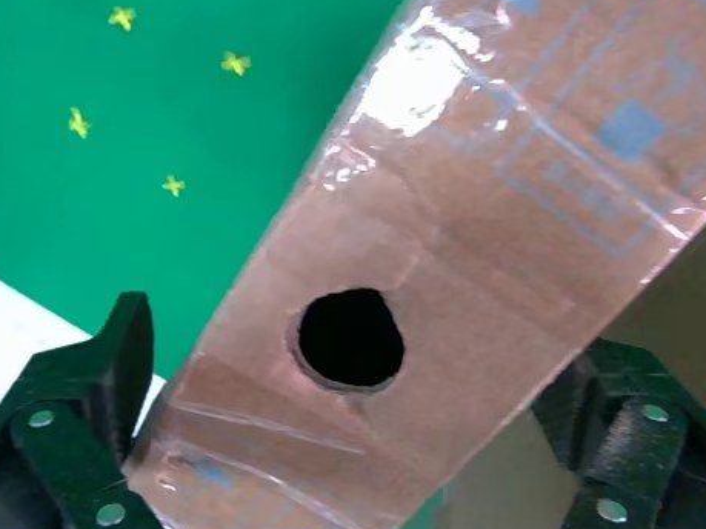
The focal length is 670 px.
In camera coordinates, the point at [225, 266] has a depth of thirty-eight centimetres.
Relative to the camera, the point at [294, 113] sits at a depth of thirty-four centimetres.
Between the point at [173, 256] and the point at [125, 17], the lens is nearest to the point at [125, 17].
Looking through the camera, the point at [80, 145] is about thirty-seven centimetres away.
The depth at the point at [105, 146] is thirty-six centimetres.
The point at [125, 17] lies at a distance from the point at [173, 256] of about thirteen centimetres.
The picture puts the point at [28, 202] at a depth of thirty-nine centimetres.
